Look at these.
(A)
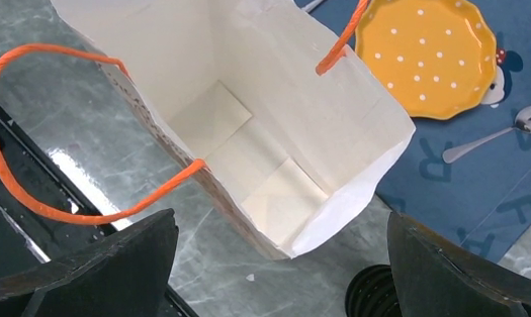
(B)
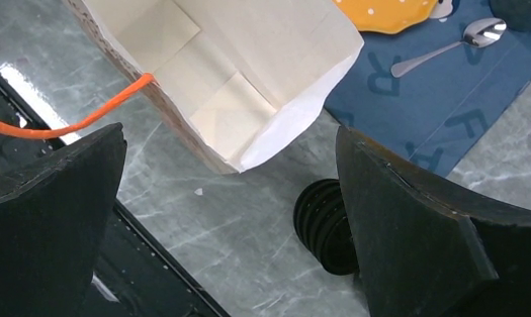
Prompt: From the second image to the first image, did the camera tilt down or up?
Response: up

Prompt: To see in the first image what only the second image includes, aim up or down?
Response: down

